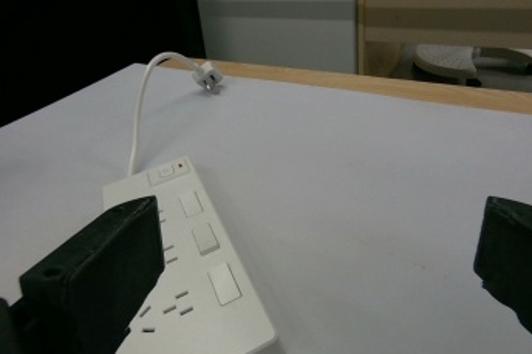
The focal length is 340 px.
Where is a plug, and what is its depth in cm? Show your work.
Position in the image: (206, 74)
Opposite edges: (198, 67), (216, 84)
Size in pixels = sqrt((216 - 198)**2 + (84 - 67)**2) = 25 px
Actual size ~ 3.3 cm
Distance = focal length * actual size / size in pixels = 340 * 3.3 / 25 = 44.9 cm
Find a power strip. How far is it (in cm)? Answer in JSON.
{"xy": [201, 328], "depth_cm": 19.0}
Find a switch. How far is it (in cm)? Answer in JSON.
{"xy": [220, 274], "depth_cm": 21.7}
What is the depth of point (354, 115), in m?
0.396
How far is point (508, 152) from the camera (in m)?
0.309
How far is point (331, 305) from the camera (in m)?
0.216
